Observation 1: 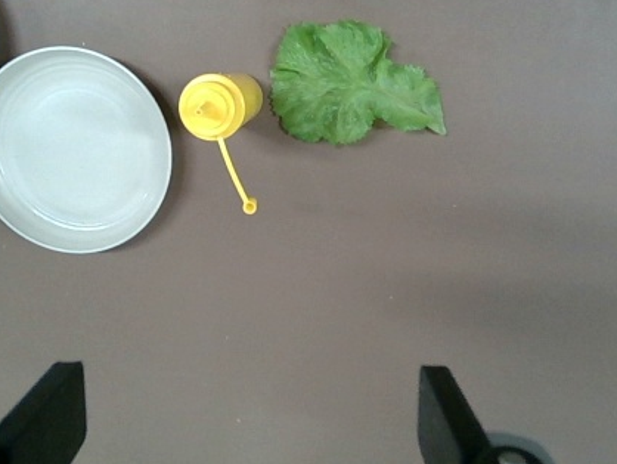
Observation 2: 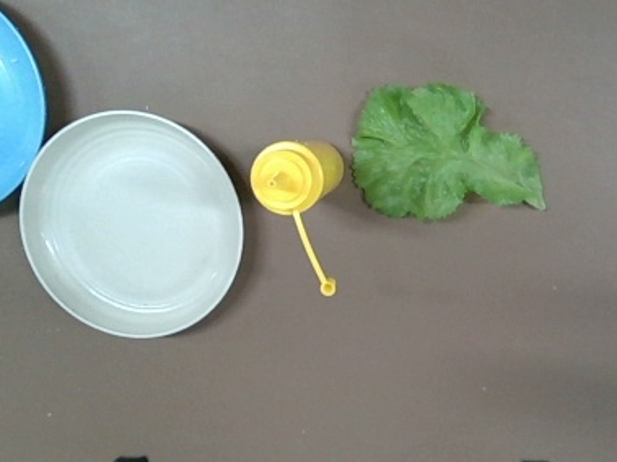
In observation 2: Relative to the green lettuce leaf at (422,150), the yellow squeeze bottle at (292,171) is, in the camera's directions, 8.9cm to the left, 3.3cm down and 13.0cm back.
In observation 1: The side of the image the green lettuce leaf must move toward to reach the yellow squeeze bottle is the left.
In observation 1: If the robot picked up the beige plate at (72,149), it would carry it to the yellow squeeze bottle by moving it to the right in the frame.
